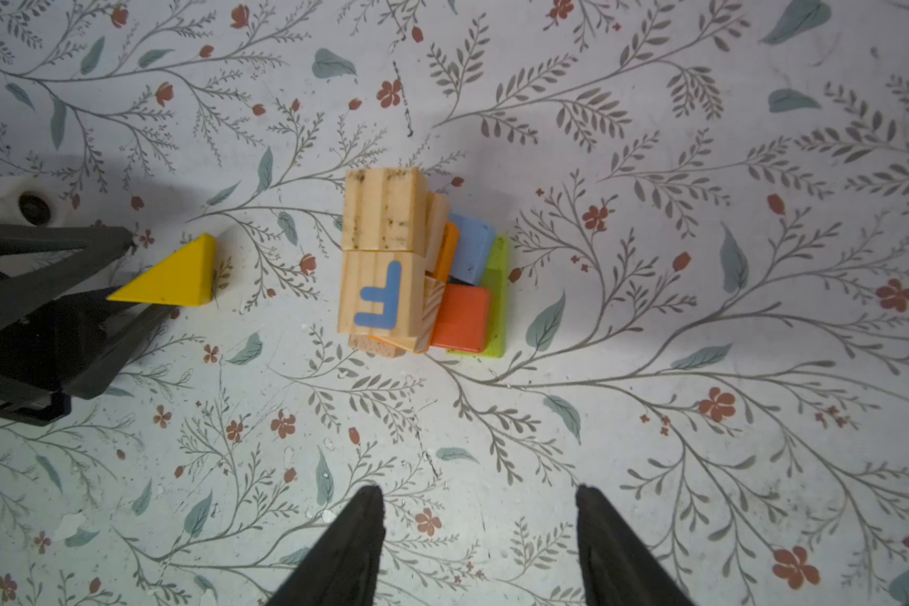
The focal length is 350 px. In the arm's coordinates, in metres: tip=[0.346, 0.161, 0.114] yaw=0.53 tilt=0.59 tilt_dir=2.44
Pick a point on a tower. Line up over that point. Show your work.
Tower: at (459, 305)
Spot straight below the gripper: (516, 422)
Gap right in the picture ≈ -0.023 m
Gap up in the picture ≈ 0.058 m
Picture right, in the arm's axes = (cos(yaw), sin(yaw)) = (cos(0.53), sin(0.53)) = (0.863, 0.506)
Picture up, in the arm's axes = (-sin(yaw), cos(yaw)) = (-0.506, 0.863)
Move = gap right · picture right + gap up · picture up = -0.023 · (0.863, 0.506) + 0.058 · (-0.506, 0.863) = (-0.049, 0.038) m
New position = tip + move = (0.346, 0.161) + (-0.049, 0.038) = (0.297, 0.199) m
Distance to move = √((-0.049)² + 0.038²) = 0.062 m
Lined up already (within 0.02 m)? 0.062 ≥ 0.02, so no
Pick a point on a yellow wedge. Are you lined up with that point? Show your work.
Yellow wedge: at (178, 278)
Spot straight below the gripper: (516, 422)
Gap right in the picture ≈ -0.205 m
Gap up in the picture ≈ 0.077 m
Picture right, in the arm's axes = (cos(yaw), sin(yaw)) = (cos(0.53), sin(0.53)) = (0.863, 0.506)
Picture up, in the arm's axes = (-sin(yaw), cos(yaw)) = (-0.506, 0.863)
Move = gap right · picture right + gap up · picture up = -0.205 · (0.863, 0.506) + 0.077 · (-0.506, 0.863) = (-0.216, -0.037) m
New position = tip + move = (0.346, 0.161) + (-0.216, -0.037) = (0.130, 0.124) m
Distance to move = √((-0.216)² + (-0.037)²) = 0.219 m
Lined up (within 0.02 m)? 0.219 ≥ 0.02, so no
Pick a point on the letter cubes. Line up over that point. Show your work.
Letter cubes: at (383, 257)
Spot straight below the gripper: (516, 422)
Gap right in the picture ≈ -0.041 m
Gap up in the picture ≈ 0.070 m
Picture right, in the arm's axes = (cos(yaw), sin(yaw)) = (cos(0.53), sin(0.53)) = (0.863, 0.506)
Picture up, in the arm's axes = (-sin(yaw), cos(yaw)) = (-0.506, 0.863)
Move = gap right · picture right + gap up · picture up = -0.041 · (0.863, 0.506) + 0.070 · (-0.506, 0.863) = (-0.071, 0.040) m
New position = tip + move = (0.346, 0.161) + (-0.071, 0.040) = (0.275, 0.201) m
Distance to move = √((-0.071)² + 0.040²) = 0.081 m
Lined up already (within 0.02 m)? 0.081 ≥ 0.02, so no
